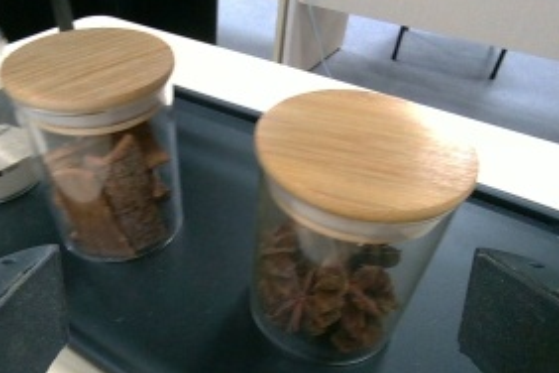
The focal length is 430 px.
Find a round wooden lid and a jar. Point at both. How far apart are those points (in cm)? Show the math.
Round wooden lid: at (353, 149), depth ≈ 12.9 cm
Jar: at (365, 181), depth ≈ 11.8 cm
Offset in the image plane ≈ 1.1 cm
Depth offset = 12.9 − 11.8 = 1.1 cm
Total distance = √(offset in the image plane² + depth offset²) = √(1.1² + 1.1²) = 1.6 cm
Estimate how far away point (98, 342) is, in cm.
17.9
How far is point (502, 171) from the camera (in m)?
0.289
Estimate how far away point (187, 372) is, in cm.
17.1
